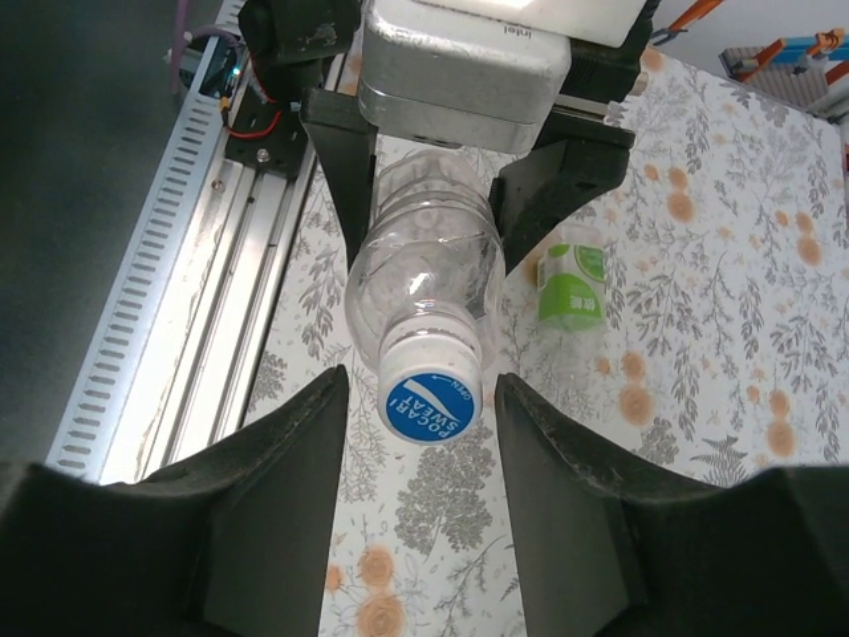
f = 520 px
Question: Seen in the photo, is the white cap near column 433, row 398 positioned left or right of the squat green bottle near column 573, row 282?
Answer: left

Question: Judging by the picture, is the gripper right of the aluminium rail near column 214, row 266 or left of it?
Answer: right

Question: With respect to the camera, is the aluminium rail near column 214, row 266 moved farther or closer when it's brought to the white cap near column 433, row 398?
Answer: closer

